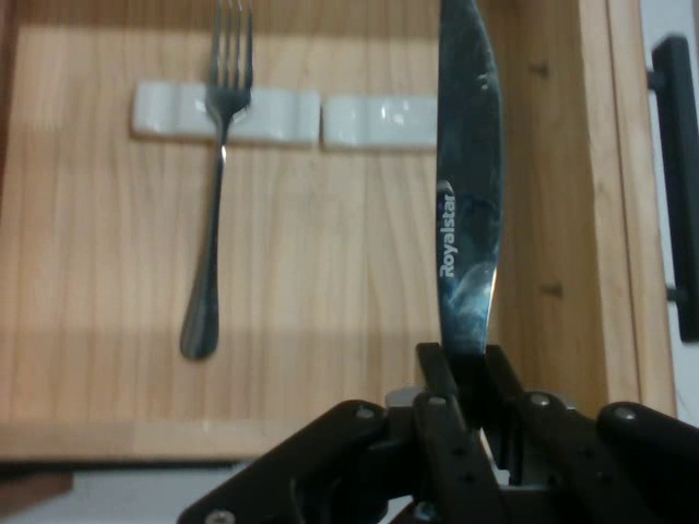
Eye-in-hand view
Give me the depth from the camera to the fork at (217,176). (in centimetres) ~41.0 cm.
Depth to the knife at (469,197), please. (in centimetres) ~17.1 cm.
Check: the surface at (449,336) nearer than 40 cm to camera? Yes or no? Yes.
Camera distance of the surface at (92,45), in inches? ~16.9 in.
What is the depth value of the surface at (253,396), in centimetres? ~38.9 cm.
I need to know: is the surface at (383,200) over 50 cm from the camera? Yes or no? No.
